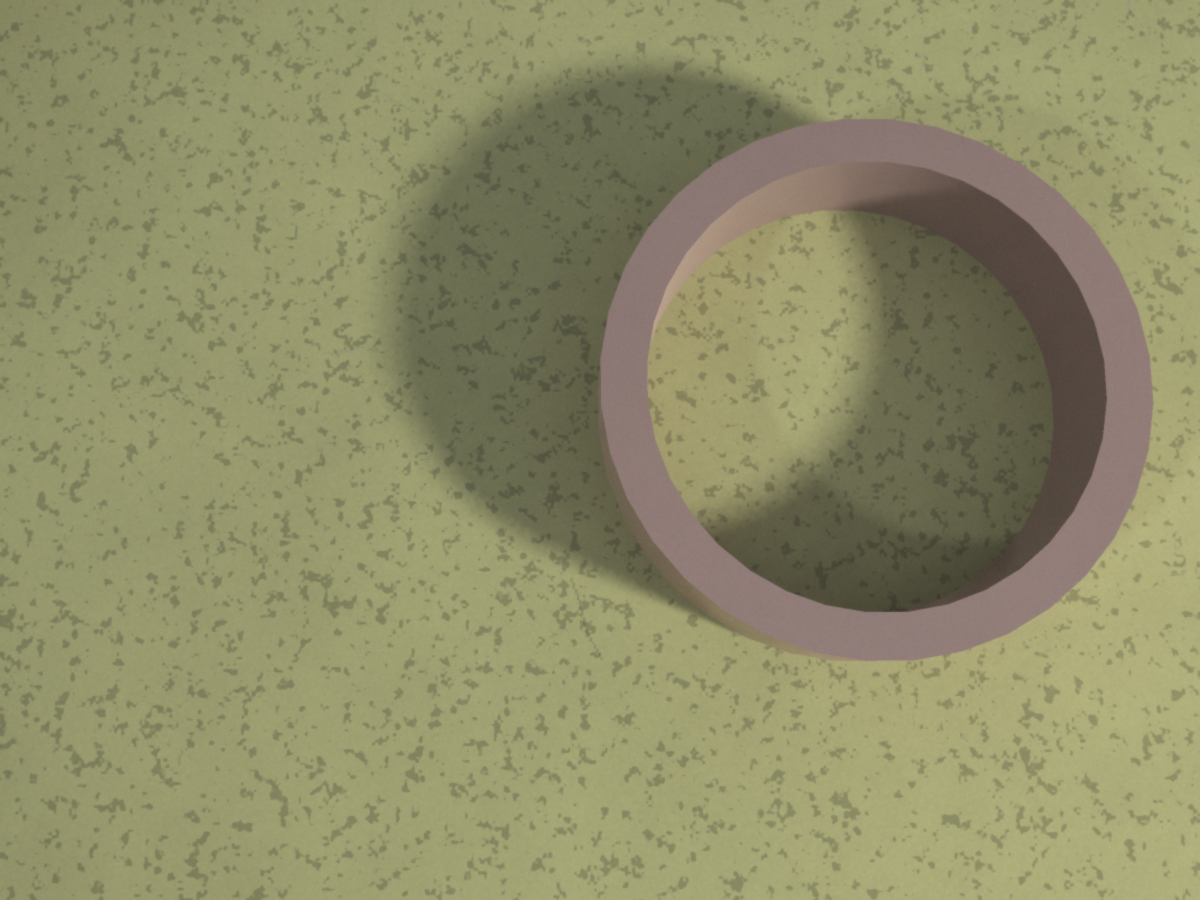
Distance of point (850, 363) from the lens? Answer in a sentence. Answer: It's about 9.4 inches away.
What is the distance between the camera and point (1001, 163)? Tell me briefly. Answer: Roughly 8.6 inches from the viewpoint.
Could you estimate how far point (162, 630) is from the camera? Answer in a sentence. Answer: I'd estimate 9.0 inches.
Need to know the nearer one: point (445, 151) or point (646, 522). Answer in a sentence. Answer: It looks like point (646, 522) is nearer.
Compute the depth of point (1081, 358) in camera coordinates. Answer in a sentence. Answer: Point (1081, 358) sits about 8.8 inches away.
